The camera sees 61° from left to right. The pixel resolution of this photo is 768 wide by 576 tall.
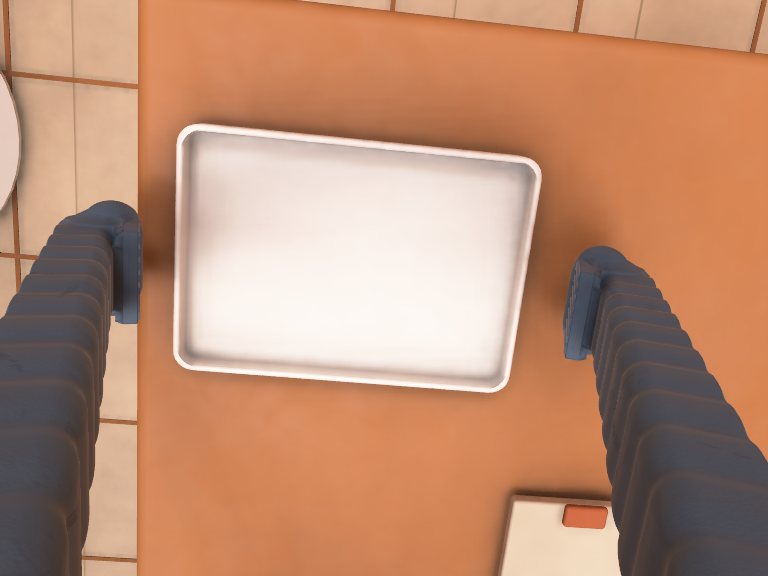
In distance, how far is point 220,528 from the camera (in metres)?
0.37

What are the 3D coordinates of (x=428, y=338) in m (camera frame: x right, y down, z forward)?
(0.023, 0.026, 0.344)

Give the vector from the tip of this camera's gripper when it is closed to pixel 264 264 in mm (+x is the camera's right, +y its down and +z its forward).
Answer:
(-49, -5, 27)

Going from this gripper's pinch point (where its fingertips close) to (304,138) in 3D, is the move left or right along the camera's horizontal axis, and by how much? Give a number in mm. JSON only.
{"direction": "left", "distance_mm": 25}

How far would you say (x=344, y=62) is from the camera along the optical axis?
308 mm

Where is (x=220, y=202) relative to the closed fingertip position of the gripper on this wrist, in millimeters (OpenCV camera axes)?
(-69, -35, 18)

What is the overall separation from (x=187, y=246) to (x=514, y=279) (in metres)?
0.16

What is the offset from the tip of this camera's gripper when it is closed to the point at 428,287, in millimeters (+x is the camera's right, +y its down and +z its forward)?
(34, 6, 34)

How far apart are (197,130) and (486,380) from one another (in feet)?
0.62

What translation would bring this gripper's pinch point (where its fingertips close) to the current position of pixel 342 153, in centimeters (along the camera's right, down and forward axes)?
(-0.9, -5.8, 1.4)

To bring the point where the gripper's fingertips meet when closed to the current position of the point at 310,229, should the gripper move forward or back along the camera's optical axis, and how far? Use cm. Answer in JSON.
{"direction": "forward", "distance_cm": 2.3}

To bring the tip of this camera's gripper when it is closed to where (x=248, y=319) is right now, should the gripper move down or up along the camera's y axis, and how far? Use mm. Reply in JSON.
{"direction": "down", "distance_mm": 23}

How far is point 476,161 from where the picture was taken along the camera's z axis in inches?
12.56

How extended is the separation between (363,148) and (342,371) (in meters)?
0.11

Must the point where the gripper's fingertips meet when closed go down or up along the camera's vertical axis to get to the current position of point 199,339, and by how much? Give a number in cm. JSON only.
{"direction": "down", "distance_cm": 3.3}

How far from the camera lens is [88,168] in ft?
3.58

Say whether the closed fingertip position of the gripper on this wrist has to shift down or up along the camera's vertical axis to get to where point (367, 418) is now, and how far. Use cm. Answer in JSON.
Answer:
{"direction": "down", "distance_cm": 7.8}

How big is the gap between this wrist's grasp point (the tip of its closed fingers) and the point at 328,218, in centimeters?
3.9

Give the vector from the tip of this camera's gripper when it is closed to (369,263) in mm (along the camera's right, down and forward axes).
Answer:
(4, -6, 29)

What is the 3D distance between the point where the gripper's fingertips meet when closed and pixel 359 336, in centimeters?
5.0
